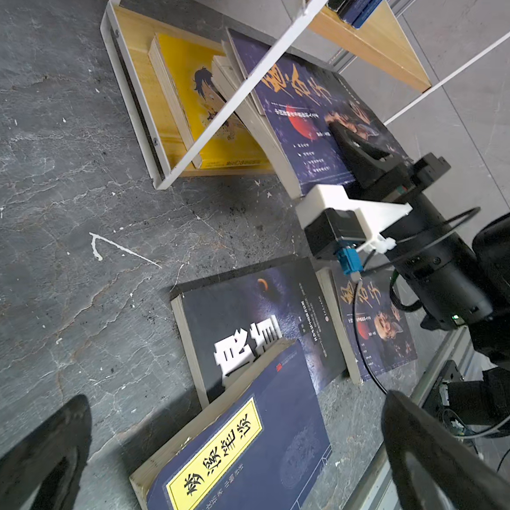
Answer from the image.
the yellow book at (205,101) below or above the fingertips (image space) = Above
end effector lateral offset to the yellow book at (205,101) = Left 3.6 centimetres
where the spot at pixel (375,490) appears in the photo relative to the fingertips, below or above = Below
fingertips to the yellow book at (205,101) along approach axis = 30.5 centimetres
